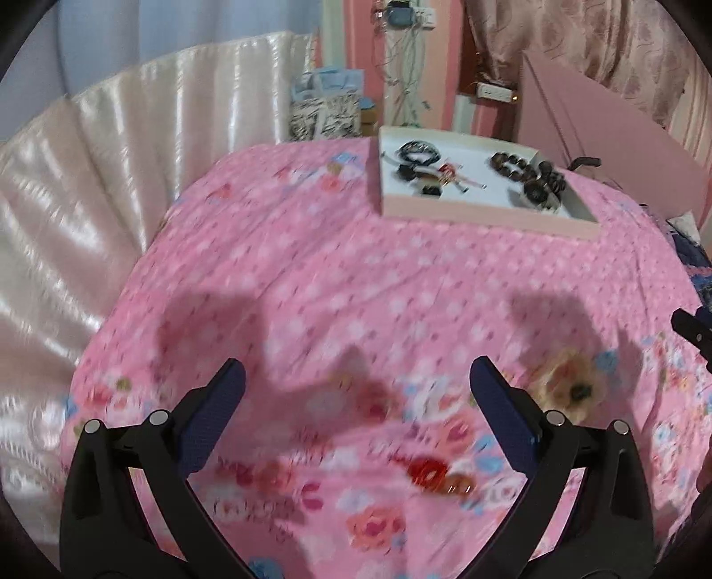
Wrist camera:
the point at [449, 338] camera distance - 21.5 centimeters.
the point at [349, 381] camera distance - 19.4 centimeters.
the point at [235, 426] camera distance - 16.9 centimeters.
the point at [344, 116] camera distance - 63.4 centimeters.
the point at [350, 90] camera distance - 80.6 centimeters.
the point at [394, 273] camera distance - 26.1 centimeters.
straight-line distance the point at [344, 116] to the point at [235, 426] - 72.1 centimeters.
